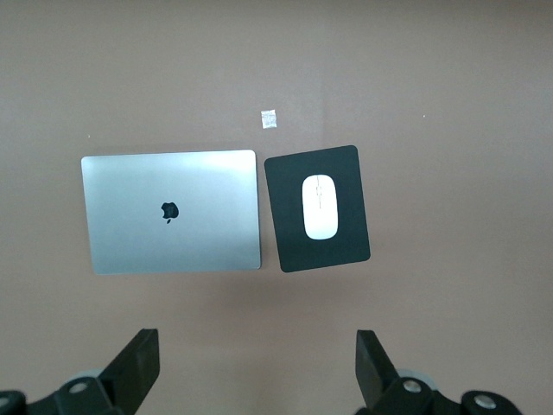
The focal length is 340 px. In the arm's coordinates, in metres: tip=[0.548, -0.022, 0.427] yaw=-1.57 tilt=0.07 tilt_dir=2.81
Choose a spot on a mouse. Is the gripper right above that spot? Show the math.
Mouse: at (320, 202)
Going straight down, the gripper lands at: (279, 208)
Offset right in the image ≈ 0.072 m
Offset up in the image ≈ 0.010 m
Image right, in the arm's axes = (cos(yaw), sin(yaw)) = (cos(-1.57), sin(-1.57)) = (0.001, -1.000)
Image up, in the arm's axes = (-sin(yaw), cos(yaw)) = (1.000, 0.001)
Move = offset right * image right + offset up * image up = 0.072 * (0.001, -1.000) + 0.010 * (1.000, 0.001) = (0.010, -0.072) m
Goal = tip + move = (0.548, -0.022) + (0.010, -0.072) = (0.558, -0.094) m
Length of the move = sqrt(0.010^2 + (-0.072)^2) = 0.073 m
Lined up (within 0.02 m)? 0.073 >= 0.02, so no
